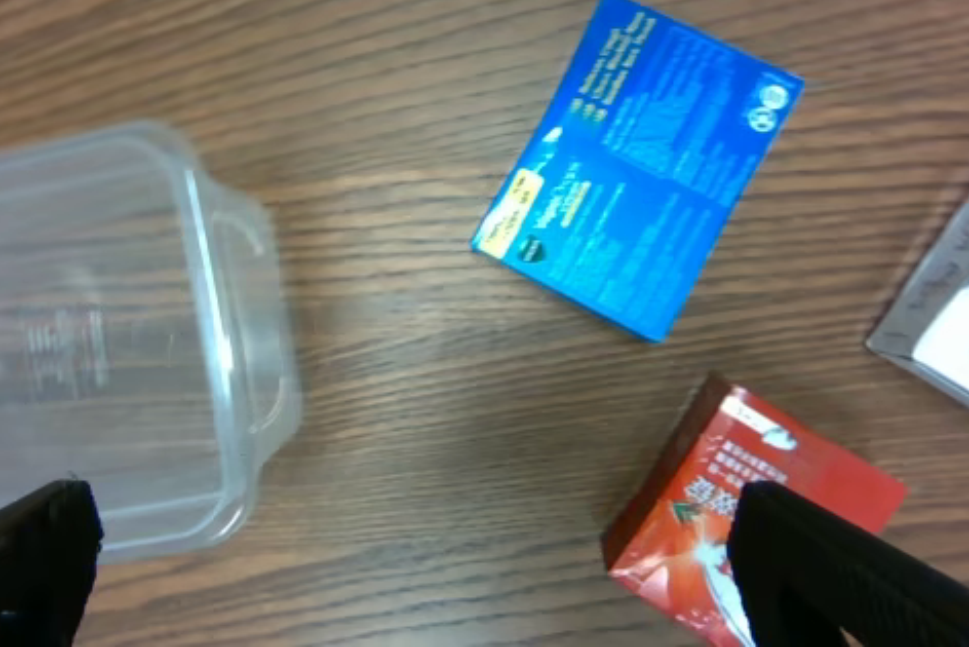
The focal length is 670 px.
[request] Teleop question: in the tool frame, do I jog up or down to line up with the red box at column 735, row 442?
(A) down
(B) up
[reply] A
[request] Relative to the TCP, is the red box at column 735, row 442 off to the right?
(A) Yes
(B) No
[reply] A
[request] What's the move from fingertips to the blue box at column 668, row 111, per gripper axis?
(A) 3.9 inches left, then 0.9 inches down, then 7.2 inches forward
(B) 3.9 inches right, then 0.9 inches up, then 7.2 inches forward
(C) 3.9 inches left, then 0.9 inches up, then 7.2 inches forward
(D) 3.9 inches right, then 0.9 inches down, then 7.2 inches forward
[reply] B
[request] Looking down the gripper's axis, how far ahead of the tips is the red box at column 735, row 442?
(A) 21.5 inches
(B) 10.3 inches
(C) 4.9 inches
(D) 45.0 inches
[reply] C
